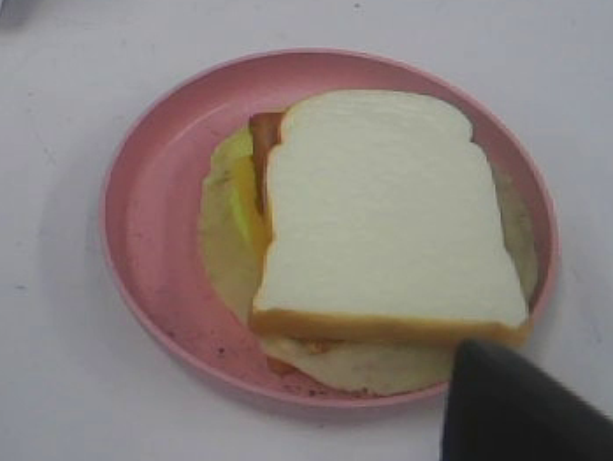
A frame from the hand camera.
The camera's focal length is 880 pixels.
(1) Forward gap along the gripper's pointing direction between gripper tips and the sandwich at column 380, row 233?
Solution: 239mm
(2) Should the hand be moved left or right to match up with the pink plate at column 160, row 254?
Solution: Left
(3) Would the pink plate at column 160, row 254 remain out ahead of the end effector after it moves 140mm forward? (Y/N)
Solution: Y
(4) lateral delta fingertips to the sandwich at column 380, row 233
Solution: Right 83mm
